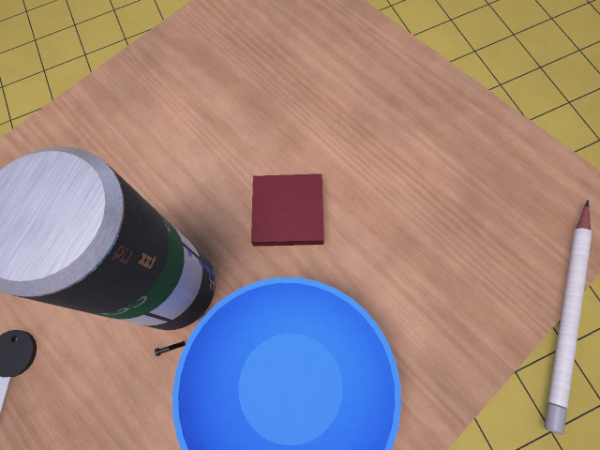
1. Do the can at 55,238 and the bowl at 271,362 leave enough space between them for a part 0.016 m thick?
no
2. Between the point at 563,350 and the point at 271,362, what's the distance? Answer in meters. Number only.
0.163
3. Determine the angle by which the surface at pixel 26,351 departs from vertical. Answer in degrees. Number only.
89
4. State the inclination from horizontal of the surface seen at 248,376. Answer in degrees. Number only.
1
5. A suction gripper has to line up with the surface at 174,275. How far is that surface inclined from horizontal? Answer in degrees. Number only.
90
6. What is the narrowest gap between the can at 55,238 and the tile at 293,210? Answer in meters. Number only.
0.029
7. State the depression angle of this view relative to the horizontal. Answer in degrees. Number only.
71
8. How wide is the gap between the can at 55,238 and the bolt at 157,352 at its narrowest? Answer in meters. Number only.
0.007
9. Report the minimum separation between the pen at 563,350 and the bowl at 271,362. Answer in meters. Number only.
0.087
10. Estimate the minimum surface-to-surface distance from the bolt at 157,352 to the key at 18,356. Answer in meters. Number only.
0.075
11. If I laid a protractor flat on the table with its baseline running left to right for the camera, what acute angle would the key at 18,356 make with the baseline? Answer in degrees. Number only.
78
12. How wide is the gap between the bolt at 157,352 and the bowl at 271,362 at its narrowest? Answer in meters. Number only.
0.025
